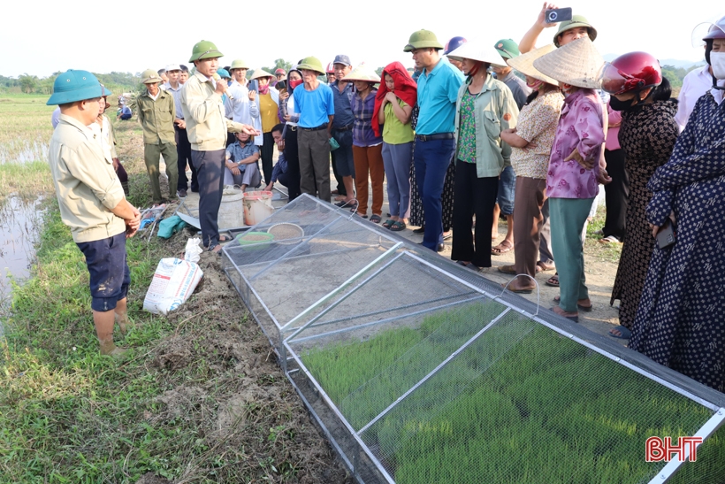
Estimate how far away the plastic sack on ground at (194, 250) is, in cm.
525.8
